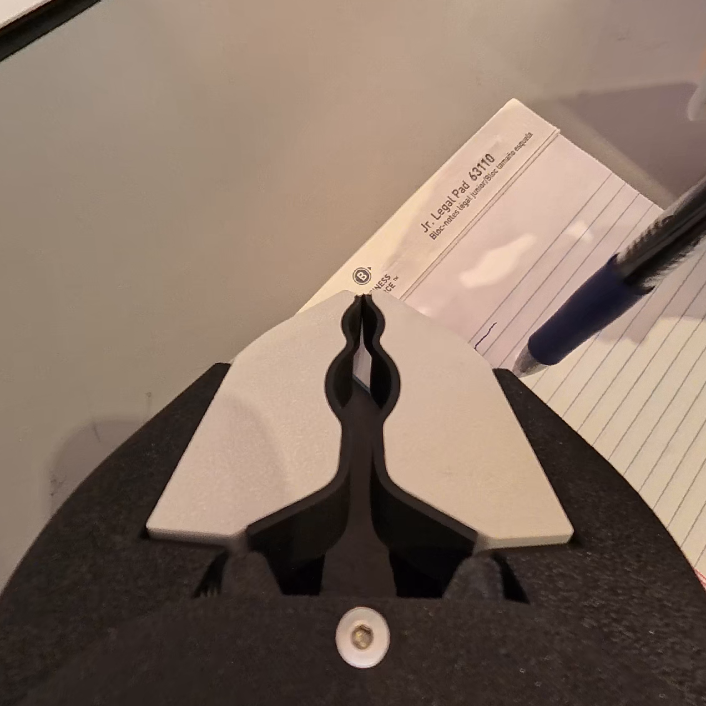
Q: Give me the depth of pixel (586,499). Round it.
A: It's about 7 cm away.
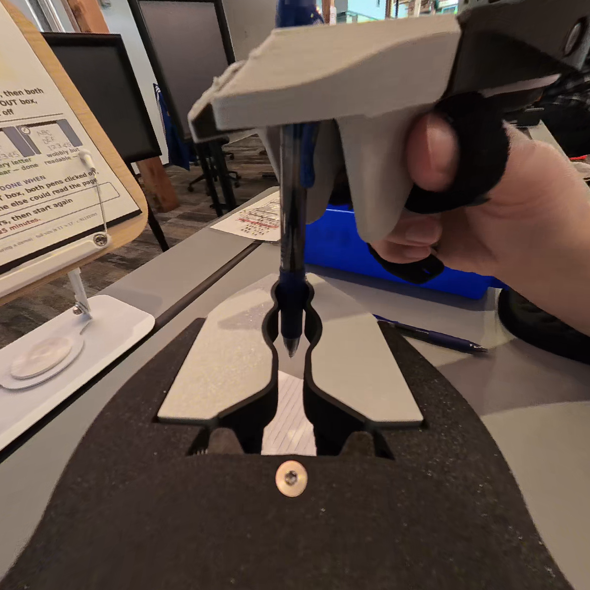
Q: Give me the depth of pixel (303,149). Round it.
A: It's about 8 cm away.
